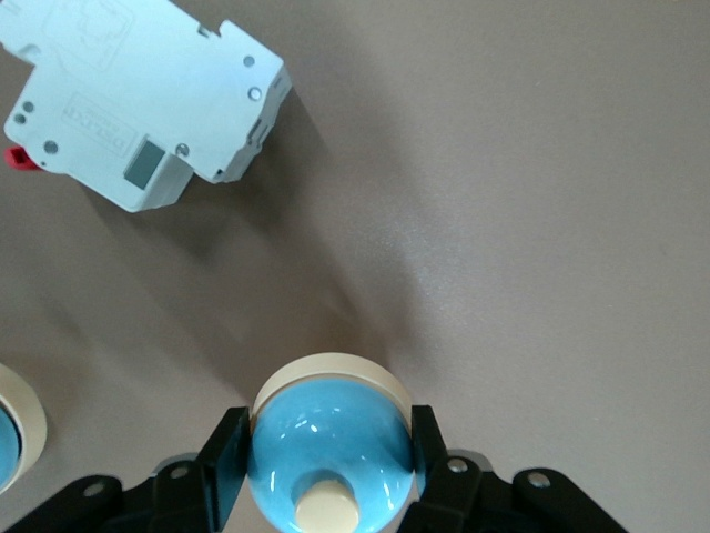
glossy blue bell in frame ... Yes.
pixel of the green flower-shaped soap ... Not in view.
